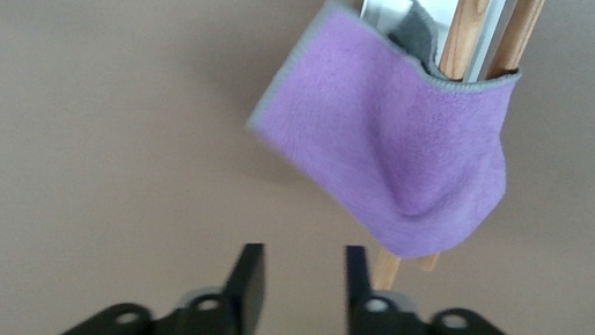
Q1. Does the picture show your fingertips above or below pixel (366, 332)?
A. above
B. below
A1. A

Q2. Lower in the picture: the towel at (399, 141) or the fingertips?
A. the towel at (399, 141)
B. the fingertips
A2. B

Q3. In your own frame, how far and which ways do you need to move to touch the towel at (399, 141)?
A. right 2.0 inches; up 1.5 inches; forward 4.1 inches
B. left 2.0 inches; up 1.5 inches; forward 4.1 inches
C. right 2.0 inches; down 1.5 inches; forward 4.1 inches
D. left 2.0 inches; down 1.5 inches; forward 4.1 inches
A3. A

